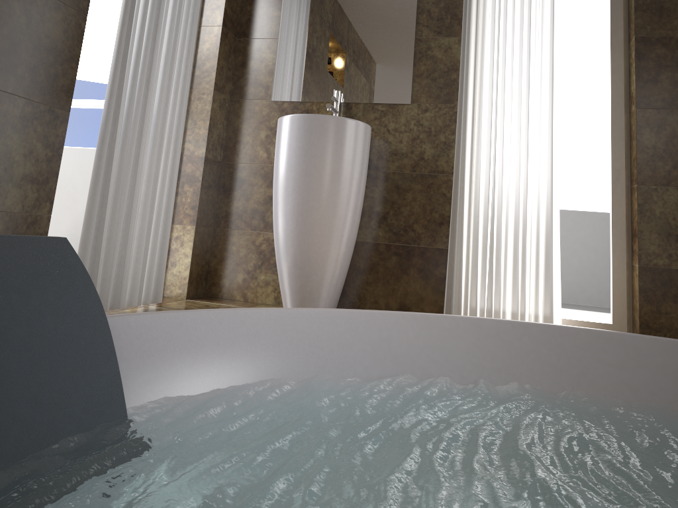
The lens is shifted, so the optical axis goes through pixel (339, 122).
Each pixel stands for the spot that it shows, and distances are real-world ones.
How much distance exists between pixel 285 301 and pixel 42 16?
1.54 metres

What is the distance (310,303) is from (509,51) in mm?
1546

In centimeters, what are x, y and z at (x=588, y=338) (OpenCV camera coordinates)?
(58, 50, 132)

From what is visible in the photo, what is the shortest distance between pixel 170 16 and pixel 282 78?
784 millimetres

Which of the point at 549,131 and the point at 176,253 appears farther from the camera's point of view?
the point at 176,253

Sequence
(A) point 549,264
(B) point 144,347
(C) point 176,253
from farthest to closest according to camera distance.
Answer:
1. (C) point 176,253
2. (A) point 549,264
3. (B) point 144,347

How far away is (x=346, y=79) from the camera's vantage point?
10.0 feet

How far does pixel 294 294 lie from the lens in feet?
8.31

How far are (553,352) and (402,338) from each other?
347mm

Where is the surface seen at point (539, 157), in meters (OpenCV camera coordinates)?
(0.94, 0.16, 2.69)

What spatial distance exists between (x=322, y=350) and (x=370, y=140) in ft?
5.36

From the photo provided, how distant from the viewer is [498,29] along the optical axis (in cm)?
287

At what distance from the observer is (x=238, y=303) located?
9.28 ft

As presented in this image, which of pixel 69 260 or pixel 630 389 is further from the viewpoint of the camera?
pixel 630 389

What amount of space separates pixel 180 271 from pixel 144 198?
2.10 feet

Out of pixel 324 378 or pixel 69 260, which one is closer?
pixel 69 260

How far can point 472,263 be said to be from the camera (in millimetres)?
2650

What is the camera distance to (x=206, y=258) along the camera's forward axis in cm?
301

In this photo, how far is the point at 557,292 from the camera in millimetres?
2583

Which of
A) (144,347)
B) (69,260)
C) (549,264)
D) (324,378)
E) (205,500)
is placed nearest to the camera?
(205,500)

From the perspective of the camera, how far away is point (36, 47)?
1.85 meters

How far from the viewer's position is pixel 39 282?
816 mm

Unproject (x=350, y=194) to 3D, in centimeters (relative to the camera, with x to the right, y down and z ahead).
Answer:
(5, 32, 258)
